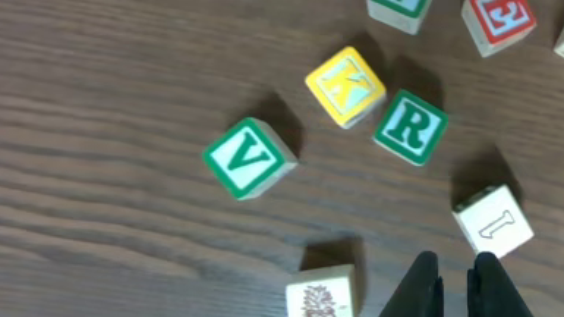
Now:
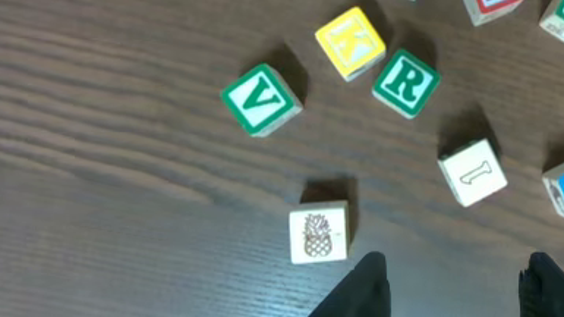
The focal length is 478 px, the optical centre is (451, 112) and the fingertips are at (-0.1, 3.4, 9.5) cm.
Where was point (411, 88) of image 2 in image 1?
[417, 133]
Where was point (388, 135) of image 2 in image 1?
[395, 186]
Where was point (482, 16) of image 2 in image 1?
[491, 46]
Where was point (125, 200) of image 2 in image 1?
[100, 280]
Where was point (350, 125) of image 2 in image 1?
[351, 178]
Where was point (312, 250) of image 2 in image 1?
out of view
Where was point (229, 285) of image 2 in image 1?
out of view
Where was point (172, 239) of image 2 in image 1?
out of view
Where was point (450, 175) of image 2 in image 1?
[468, 228]
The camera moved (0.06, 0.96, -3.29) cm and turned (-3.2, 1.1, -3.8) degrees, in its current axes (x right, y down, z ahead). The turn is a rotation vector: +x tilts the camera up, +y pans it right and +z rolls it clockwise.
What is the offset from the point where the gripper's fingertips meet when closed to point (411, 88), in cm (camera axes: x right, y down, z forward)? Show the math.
Same point in image 1: (417, 133)
Lens distortion: small
With the camera's turn undone = (417, 133) rotated by (3.2, -1.1, 3.8) degrees = (407, 104)
Disparity in y = 104 − 88 = 16 px
Pixels from centre = 104 − 112 = -8 px
Depth = (focal length × move down − pixels from centre × move ahead) / disparity = (478 × 0.96 − (-8) × (-3.29)) / 16 = (458.88 − 26.32) / 16 = 432.56 / 16 = 27.0 cm
Right of the camera = (x − centre x) × depth / focal length = (411 − 451) × 27.0 / 478 = -2.3 cm
Down from the camera = (y − centre y) × depth / focal length = (88 − 112) × 27.0 / 478 = -1.4 cm
Offset = (right, down, depth) − fingertips = (-2.3, -1.4, 27.0) − (-0.1, 3.4, 9.5) = (-2.2, -4.8, 17.5) cm
If I closed now, would that point be between the fingertips? no
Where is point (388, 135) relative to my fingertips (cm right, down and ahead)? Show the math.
Same point in image 1: (395, 186)
Lens distortion: small
With the camera's turn undone = (395, 186) rotated by (3.2, -1.1, 3.8) degrees = (382, 155)
Disparity in y = 155 − 135 = 20 px
Pixels from centre = 155 − 112 = 43 px
Depth = (focal length × move down − pixels from centre × move ahead) / disparity = (478 × 0.96 − 43 × (-3.29)) / 20 = (458.88 − (-141.47)) / 20 = 600.35 / 20 = 30.0 cm
Right of the camera = (x − centre x) × depth / focal length = (388 − 451) × 30.0 / 478 = -4.0 cm
Down from the camera = (y − centre y) × depth / focal length = (135 − 112) × 30.0 / 478 = 1.4 cm
Offset = (right, down, depth) − fingertips = (-4.0, 1.4, 30.0) − (-0.1, 3.4, 9.5) = (-3.9, -2.0, 20.5) cm
If I closed now, would that point be between the fingertips? no
